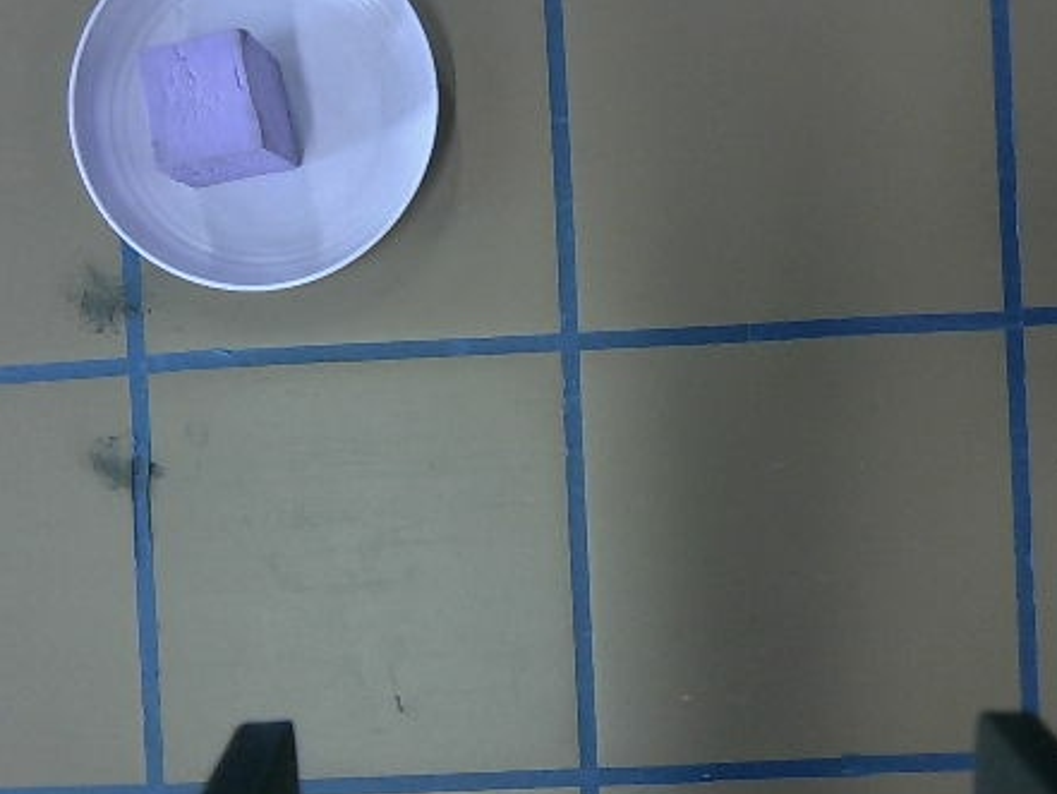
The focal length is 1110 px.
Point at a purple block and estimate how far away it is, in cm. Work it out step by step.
Position in the image: (216, 101)
Edges: (204, 37), (232, 178)
Size in the image = √((232 − 204)² + (178 − 37)²) = 144 px
Real size ≈ 7.2 cm
Distance from the camera = focal length × real size / size in the image = 1110 × 7.2 / 144 = 55.5 cm
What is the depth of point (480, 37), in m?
0.61
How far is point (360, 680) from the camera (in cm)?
61.1
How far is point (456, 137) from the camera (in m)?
0.61
